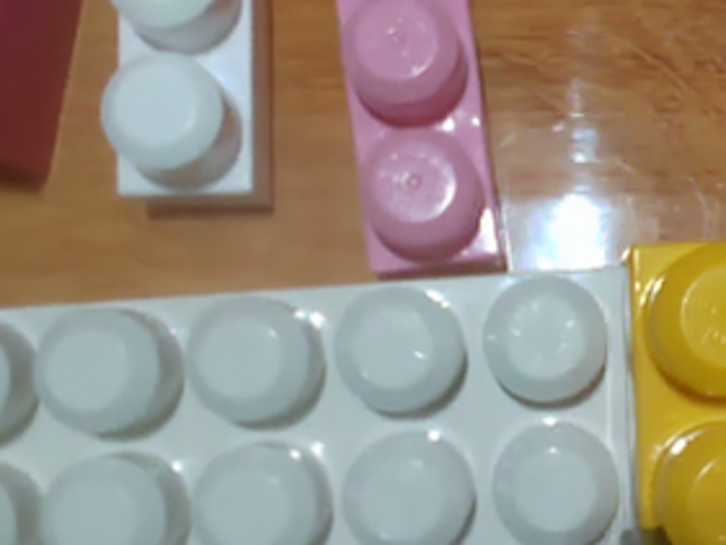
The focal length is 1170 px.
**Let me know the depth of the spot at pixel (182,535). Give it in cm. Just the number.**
26.0

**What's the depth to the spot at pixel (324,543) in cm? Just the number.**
25.5

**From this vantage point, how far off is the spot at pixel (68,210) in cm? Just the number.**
30.5

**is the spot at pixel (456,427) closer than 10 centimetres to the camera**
no

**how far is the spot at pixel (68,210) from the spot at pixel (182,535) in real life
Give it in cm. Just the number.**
9.1

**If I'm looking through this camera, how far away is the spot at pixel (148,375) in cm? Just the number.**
25.7

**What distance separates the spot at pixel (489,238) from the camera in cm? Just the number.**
26.6

